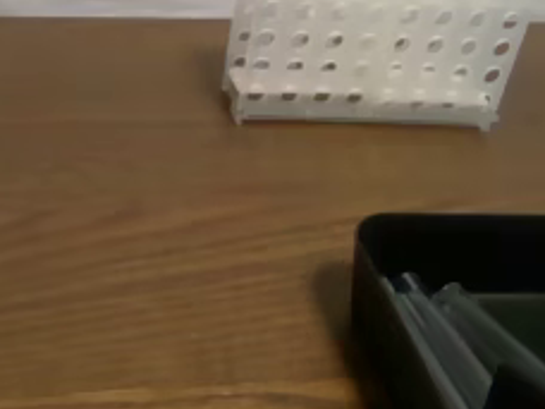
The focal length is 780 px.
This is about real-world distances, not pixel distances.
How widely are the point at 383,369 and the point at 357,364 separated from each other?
0.018 metres

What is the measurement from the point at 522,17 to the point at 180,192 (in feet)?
0.799

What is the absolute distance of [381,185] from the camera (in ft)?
1.584

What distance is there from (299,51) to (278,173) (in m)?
0.081

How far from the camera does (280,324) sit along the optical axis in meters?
0.369

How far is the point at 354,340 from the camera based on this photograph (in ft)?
1.207

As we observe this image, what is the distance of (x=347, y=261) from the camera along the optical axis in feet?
1.363

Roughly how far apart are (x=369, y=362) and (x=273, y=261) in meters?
0.072

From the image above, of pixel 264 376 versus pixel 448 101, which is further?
pixel 448 101

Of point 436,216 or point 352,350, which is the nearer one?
point 352,350

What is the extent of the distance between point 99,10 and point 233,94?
0.179 m

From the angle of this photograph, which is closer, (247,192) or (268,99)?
(247,192)

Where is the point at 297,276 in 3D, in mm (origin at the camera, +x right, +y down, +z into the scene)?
(10, 35, 399)

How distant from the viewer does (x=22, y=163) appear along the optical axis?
1.410 feet

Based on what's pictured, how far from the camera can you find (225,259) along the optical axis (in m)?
0.398

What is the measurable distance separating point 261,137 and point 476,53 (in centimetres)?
14.6

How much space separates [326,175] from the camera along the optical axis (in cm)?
47.9

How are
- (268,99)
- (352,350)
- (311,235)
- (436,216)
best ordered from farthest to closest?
(268,99) > (311,235) > (436,216) > (352,350)

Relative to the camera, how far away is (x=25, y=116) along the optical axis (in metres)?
0.471

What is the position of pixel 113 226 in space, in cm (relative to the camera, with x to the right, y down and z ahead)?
(-8.3, 1.2, 40.1)

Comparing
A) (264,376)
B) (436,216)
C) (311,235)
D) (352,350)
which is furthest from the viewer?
(311,235)

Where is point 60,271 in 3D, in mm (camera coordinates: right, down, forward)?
(-102, 33, 366)

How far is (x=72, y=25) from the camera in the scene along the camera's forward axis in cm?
59.2
